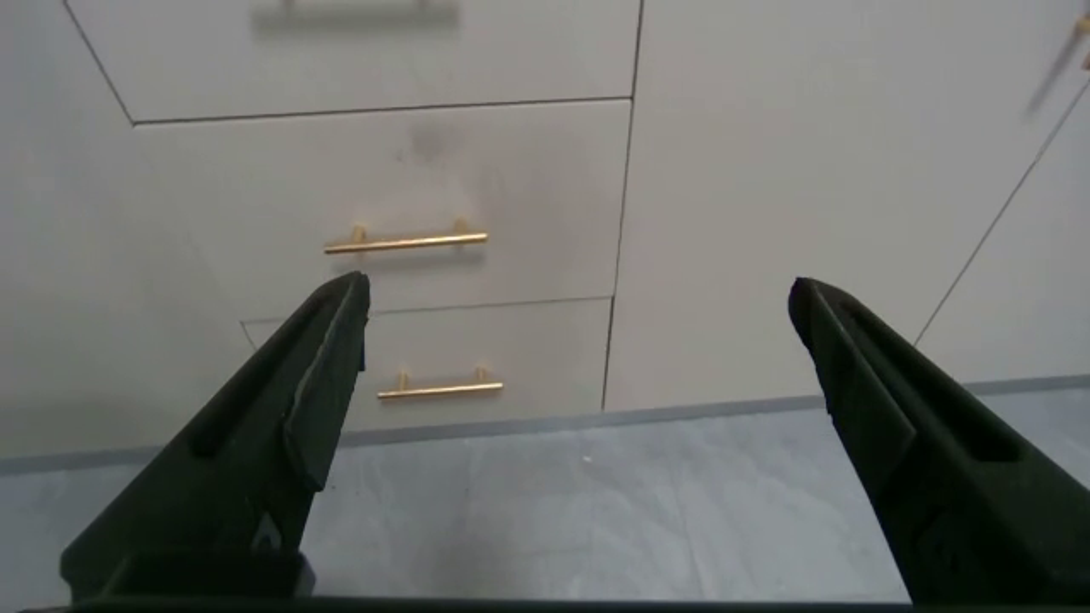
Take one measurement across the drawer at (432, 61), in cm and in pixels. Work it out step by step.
Physical size ~ 38.3 cm
Edge pixels: (101, 61), (632, 61)
Apparent size = 632 - 101 = 531 px
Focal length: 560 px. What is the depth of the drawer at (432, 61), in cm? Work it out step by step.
Distance from the camera = focal length * physical size / apparent size = 560 * 38.3 / 531 = 40.4 cm
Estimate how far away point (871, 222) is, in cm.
56.2
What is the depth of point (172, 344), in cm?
58.9
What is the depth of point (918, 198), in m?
0.546
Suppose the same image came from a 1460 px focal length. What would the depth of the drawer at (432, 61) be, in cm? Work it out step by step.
Distance from the camera = focal length * physical size / apparent size = 1460 * 38.3 / 531 = 105.3 cm
